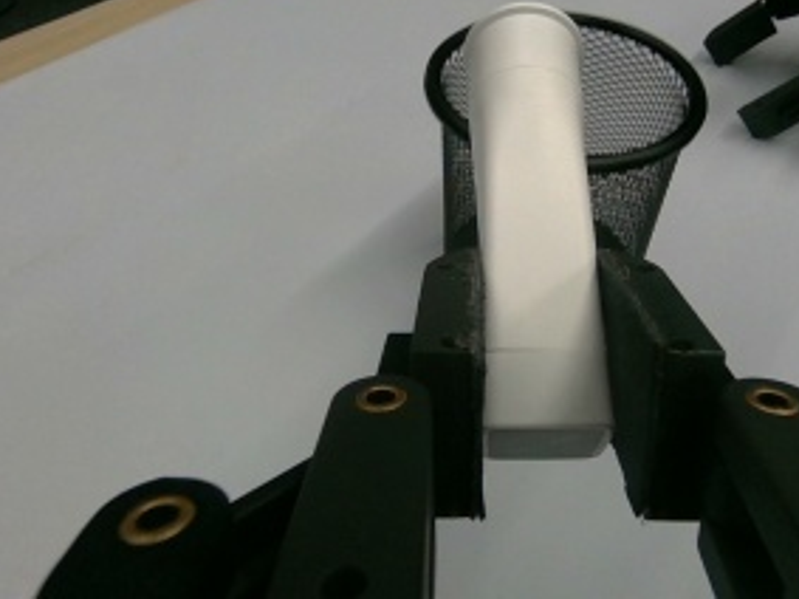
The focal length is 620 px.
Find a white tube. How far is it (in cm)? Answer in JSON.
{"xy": [546, 346], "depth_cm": 10.2}
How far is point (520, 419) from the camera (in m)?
0.094
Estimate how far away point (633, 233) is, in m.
0.202
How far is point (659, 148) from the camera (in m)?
0.176
